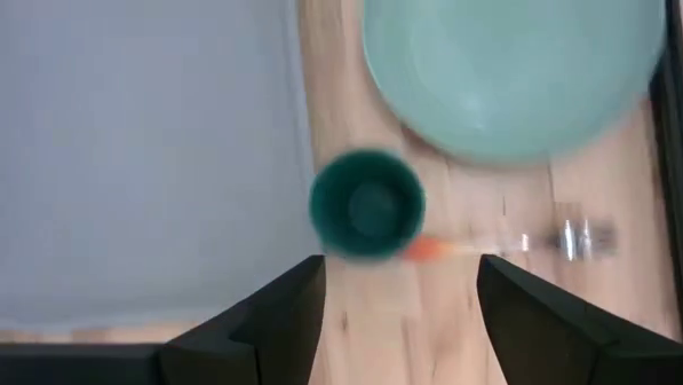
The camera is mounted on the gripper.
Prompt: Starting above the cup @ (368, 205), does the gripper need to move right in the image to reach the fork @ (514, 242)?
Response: Yes

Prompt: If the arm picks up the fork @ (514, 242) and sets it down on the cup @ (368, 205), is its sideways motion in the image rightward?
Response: No

